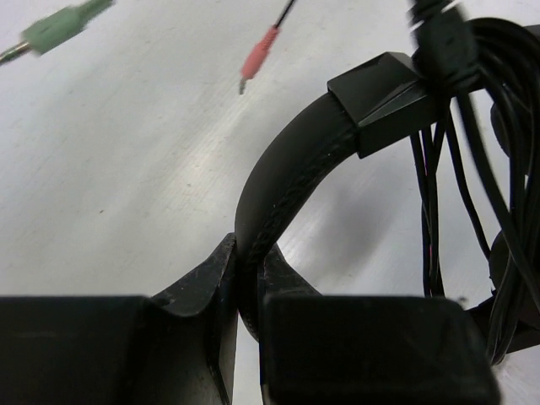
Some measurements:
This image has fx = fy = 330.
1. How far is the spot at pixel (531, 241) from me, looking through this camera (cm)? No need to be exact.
Approximately 10 centimeters
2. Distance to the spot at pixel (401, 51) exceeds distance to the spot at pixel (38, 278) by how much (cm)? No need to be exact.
Approximately 4 centimeters
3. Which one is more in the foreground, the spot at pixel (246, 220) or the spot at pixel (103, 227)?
The spot at pixel (246, 220)
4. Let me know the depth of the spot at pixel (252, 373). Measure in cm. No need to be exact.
Approximately 28 centimeters
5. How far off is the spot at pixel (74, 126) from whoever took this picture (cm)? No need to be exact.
Approximately 26 centimeters
